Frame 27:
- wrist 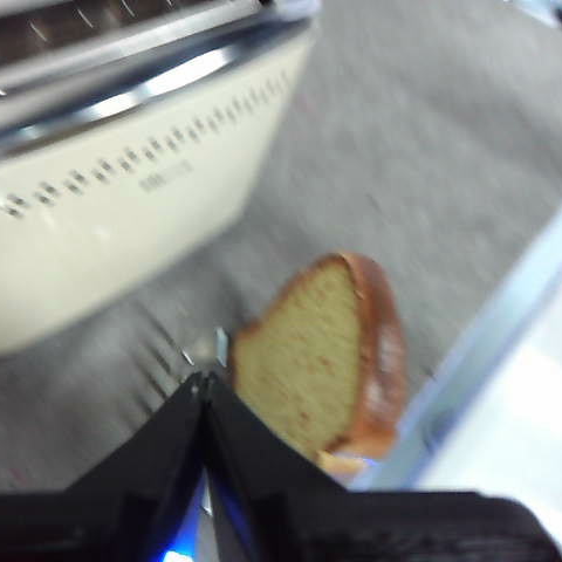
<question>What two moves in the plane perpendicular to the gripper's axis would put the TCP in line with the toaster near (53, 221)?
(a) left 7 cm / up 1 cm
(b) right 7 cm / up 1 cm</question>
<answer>a</answer>
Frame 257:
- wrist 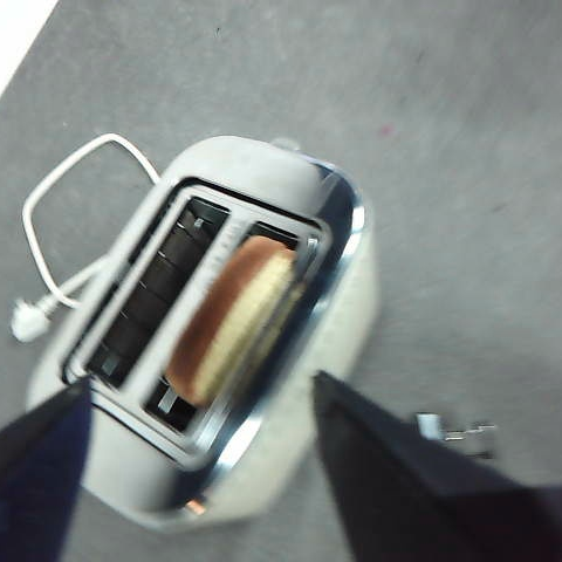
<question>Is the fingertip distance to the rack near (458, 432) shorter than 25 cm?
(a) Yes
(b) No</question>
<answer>b</answer>
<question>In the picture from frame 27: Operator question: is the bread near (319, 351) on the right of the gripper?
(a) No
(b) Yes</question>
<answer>b</answer>
